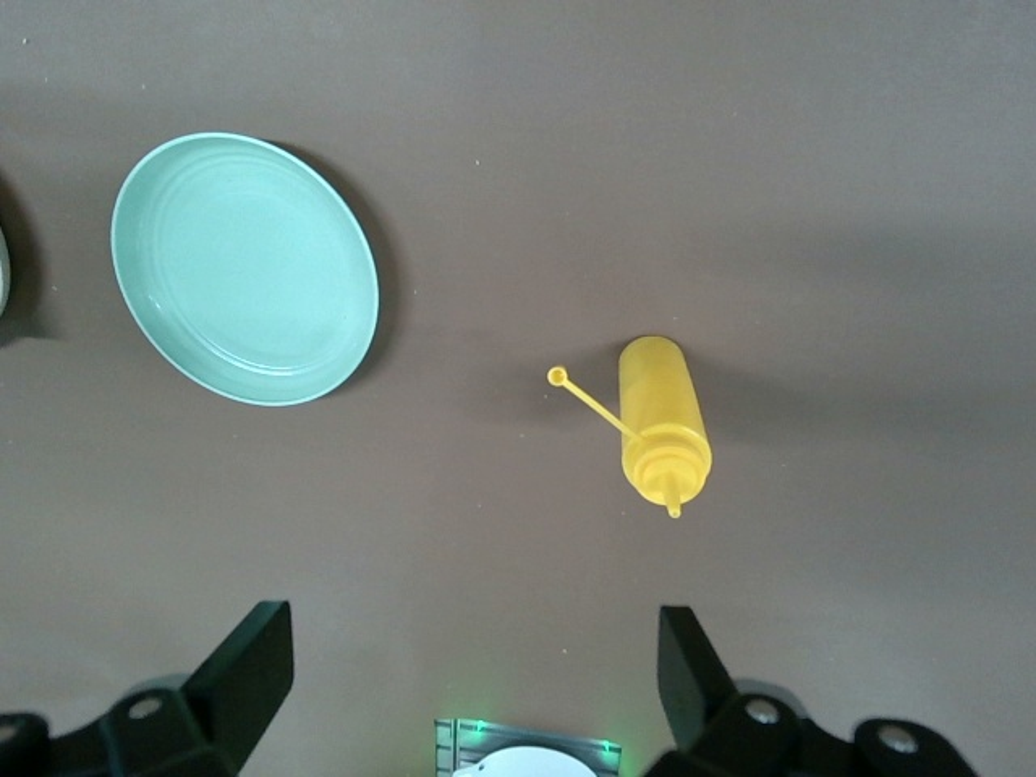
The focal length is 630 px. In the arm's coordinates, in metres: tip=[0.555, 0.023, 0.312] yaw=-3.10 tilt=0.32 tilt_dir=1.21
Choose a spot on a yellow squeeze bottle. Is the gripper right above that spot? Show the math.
Yellow squeeze bottle: at (667, 454)
Spot straight below the gripper: (558, 298)
Gap right in the image ≈ 0.066 m
Gap up in the image ≈ -0.041 m
Image right, in the arm's axes = (cos(yaw), sin(yaw)) = (cos(-3.10), sin(-3.10)) = (-0.999, -0.042)
Image up, in the arm's axes = (-sin(yaw), cos(yaw)) = (0.042, -0.999)
Move = gap right × image right + gap up × image up = 0.066 × (-0.999, -0.042) + (-0.041) × (0.042, -0.999) = (-0.068, 0.038) m
Target = tip + move = (0.555, 0.023) + (-0.068, 0.038) = (0.487, 0.061) m
Length of the move = √((-0.068)² + 0.038²) = 0.078 m
Lined up (within 0.02 m)? 0.078 ≥ 0.02, so no
